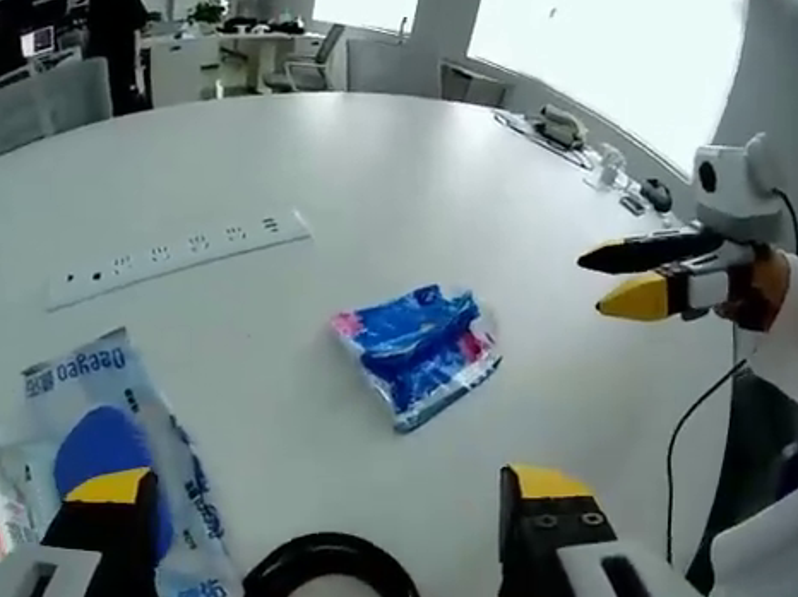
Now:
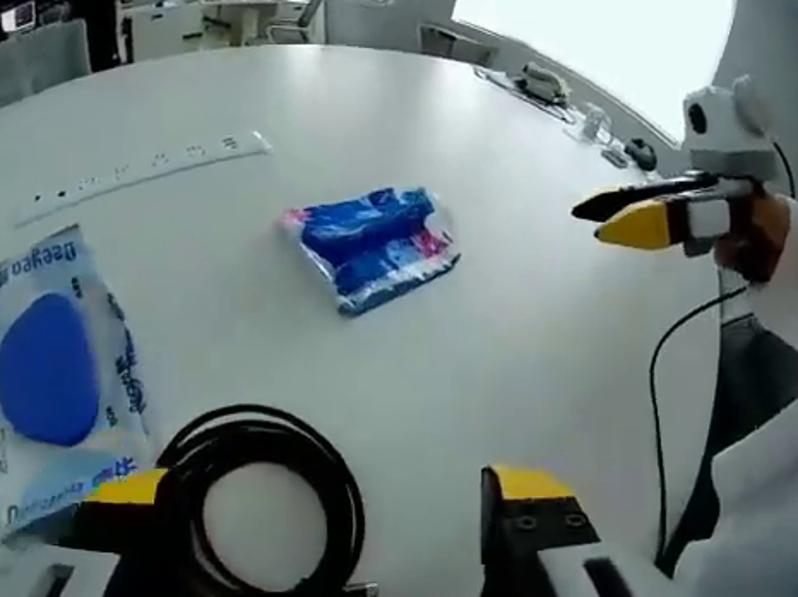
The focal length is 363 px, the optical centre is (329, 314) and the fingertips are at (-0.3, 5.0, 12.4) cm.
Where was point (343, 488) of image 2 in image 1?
[405, 593]
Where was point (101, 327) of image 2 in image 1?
[164, 446]
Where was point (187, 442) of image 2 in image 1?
[269, 564]
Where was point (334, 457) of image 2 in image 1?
[398, 571]
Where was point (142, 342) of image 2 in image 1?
[213, 470]
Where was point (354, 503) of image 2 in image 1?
out of view
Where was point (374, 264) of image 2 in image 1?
[425, 377]
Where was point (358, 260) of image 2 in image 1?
[410, 375]
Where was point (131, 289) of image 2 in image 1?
[190, 403]
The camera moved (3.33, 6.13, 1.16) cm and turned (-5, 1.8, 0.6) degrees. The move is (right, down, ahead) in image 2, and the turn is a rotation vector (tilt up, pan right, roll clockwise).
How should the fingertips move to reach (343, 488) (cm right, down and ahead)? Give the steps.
Same point in image 1: (405, 593)
Lens distortion: too large to triangulate
Depth by eye: about 16.3 cm
Right of the camera: about 0.7 cm
Down from the camera: about 8.5 cm
From the fingertips = (right, down, depth) - fingertips = (0.7, 8.5, 16.3) - (-0.3, 5.0, 12.4) = (1.0, 3.5, 3.9) cm
Between the fingers? no
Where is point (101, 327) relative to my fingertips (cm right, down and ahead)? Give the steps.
Same point in image 1: (164, 446)
Lens distortion: too large to triangulate
Depth by eye: about 19.7 cm
Right of the camera: about -14.4 cm
Down from the camera: about 0.9 cm
From the fingertips = (right, down, depth) - fingertips = (-14.4, 0.9, 19.7) - (-0.3, 5.0, 12.4) = (-14.1, -4.1, 7.3) cm
Between the fingers? no
